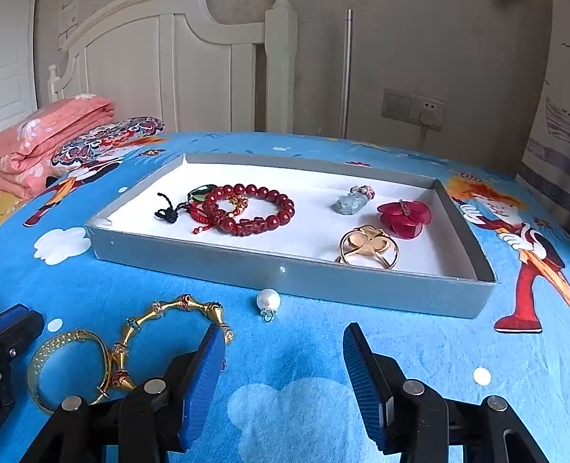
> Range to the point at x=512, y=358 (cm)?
Depth: 12.9cm.
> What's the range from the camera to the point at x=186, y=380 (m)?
Estimated at 0.073m.
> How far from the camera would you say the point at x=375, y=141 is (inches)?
31.4in.
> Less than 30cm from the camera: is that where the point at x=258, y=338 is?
yep
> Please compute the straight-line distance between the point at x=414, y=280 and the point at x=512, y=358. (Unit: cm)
It comes to 8.9cm.
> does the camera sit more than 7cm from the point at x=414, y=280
yep
